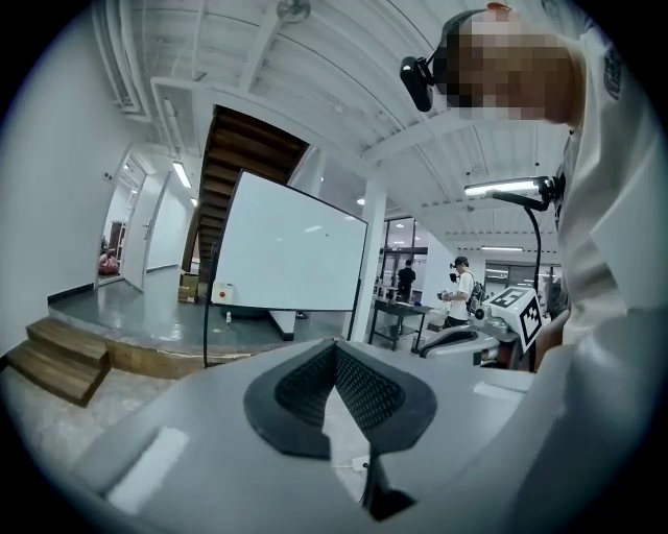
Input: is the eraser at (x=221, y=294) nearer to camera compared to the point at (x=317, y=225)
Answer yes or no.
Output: yes
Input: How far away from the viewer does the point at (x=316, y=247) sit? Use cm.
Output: 123.1 centimeters
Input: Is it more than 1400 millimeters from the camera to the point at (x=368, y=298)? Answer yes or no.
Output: yes
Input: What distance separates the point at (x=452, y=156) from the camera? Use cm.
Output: 156.4 centimeters
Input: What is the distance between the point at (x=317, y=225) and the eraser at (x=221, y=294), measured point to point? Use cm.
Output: 82.9 centimeters
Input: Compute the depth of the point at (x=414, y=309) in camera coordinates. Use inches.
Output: 86.8 inches
